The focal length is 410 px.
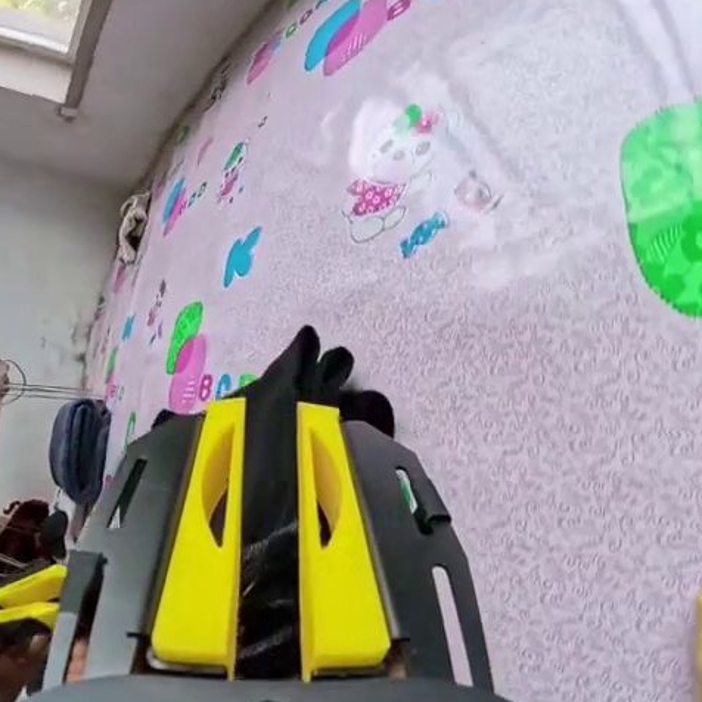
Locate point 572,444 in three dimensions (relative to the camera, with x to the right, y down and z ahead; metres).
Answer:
(0.165, 0.063, 0.282)

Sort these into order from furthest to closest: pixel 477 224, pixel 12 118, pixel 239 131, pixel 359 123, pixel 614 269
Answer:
pixel 12 118
pixel 239 131
pixel 359 123
pixel 477 224
pixel 614 269

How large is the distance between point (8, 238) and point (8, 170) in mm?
501

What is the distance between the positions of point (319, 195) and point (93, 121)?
2140 mm

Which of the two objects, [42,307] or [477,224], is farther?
[42,307]

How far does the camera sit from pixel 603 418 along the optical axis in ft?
0.889

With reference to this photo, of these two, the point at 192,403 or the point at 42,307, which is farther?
the point at 42,307

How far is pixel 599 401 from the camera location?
27.6 cm

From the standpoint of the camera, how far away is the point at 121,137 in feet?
6.804

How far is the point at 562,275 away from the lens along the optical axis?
0.323m

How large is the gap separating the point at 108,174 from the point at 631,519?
3144mm

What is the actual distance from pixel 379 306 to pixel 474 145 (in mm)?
211

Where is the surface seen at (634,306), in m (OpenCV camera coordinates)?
(0.210, -0.038, 0.274)

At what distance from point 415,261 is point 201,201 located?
0.971m

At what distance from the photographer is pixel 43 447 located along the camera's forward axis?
217.9cm

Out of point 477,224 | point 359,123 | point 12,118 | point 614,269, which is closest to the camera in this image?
point 614,269

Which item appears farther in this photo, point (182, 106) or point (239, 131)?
point (182, 106)

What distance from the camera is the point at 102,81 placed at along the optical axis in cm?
160.2

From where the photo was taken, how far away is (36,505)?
6.266 feet

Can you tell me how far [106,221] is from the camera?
259.8cm

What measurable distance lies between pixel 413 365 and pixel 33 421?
2.795m

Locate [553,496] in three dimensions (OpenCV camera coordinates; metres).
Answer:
(0.154, 0.101, 0.280)

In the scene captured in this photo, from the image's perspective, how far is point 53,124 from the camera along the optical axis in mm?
1826
